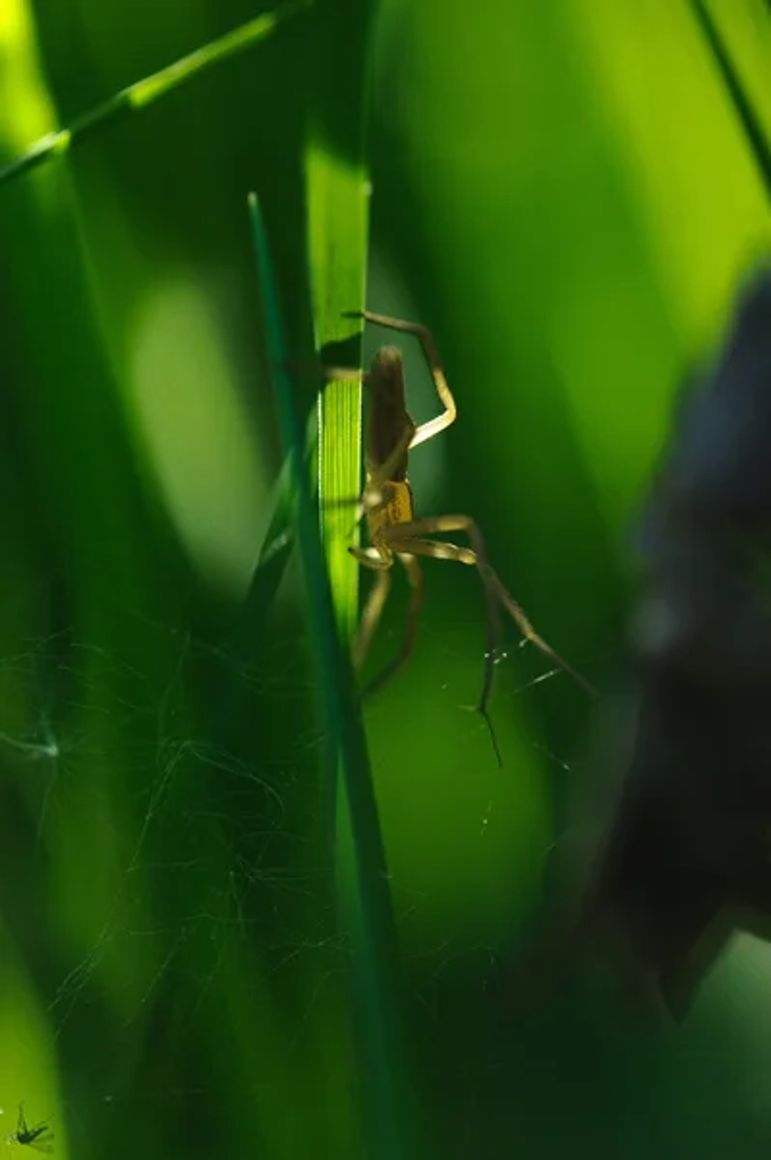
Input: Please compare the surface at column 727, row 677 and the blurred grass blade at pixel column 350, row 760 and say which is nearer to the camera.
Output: Going with the surface at column 727, row 677.
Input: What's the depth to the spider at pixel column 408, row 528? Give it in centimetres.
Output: I'd estimate 9.3 centimetres.
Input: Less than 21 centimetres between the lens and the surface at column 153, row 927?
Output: Yes.
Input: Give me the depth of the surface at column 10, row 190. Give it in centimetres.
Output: About 9.2 centimetres.
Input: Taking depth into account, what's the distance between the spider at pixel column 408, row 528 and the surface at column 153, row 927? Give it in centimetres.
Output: Just about 2.3 centimetres.
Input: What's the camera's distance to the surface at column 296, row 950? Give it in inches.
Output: About 3.7 inches.
